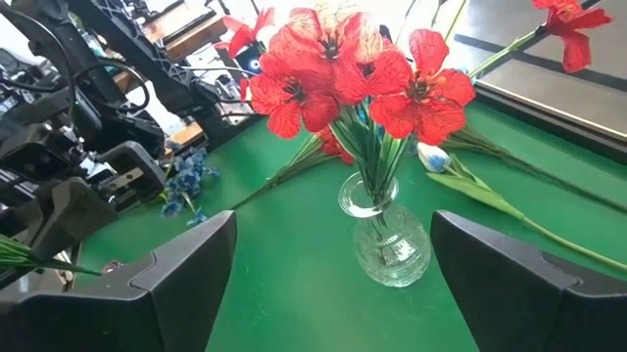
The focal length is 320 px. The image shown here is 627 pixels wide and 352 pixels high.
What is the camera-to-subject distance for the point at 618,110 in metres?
1.28

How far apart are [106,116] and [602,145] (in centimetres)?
59.1

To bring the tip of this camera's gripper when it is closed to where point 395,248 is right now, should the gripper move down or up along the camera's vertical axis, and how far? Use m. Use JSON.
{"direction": "down", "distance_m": 0.054}

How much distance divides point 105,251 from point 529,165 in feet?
2.31

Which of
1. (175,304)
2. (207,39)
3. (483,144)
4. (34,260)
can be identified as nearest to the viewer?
(175,304)

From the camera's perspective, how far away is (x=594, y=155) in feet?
1.14

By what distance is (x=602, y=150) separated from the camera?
34.2 centimetres

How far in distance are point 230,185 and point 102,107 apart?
0.23m

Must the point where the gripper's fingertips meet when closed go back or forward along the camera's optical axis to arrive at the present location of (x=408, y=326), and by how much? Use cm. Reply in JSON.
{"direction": "forward", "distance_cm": 19.7}

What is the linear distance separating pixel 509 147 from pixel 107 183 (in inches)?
18.45

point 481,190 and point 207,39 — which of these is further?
point 207,39

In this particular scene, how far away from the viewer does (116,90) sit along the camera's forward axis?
440 millimetres

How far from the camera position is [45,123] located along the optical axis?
1.127ft

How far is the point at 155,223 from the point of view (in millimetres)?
596

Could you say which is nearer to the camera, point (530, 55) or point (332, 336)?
point (332, 336)

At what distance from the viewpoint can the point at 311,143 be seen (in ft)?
1.69

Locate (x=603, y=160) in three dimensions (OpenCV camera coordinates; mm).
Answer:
(316, -13, 340)

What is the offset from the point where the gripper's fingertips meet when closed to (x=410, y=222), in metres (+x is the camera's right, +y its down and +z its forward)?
(0.085, 0.029, 0.197)

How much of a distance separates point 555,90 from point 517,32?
0.65m

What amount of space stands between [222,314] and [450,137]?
0.38m

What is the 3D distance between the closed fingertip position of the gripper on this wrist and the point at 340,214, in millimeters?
327

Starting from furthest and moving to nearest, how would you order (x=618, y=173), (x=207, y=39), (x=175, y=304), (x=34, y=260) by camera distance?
(x=207, y=39) → (x=618, y=173) → (x=34, y=260) → (x=175, y=304)

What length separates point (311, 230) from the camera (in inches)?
17.11

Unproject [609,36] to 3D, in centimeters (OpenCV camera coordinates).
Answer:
(148.9, -68.1, 157.6)

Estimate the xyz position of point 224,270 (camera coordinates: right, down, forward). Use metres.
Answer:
(-0.026, 0.029, 0.095)

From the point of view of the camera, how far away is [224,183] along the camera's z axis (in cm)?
59.0
